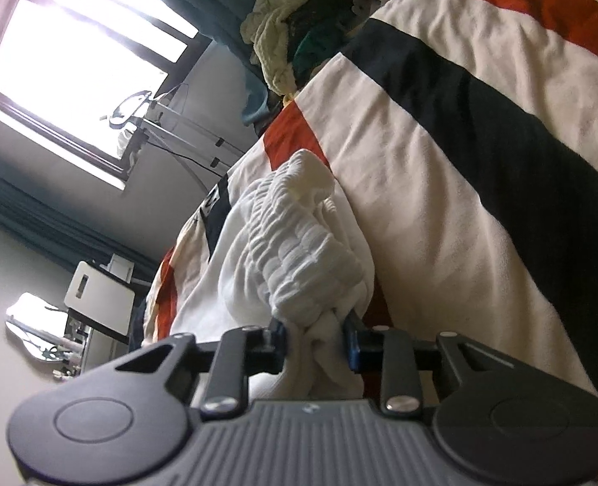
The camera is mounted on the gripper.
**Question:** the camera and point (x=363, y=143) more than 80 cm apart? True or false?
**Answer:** False.

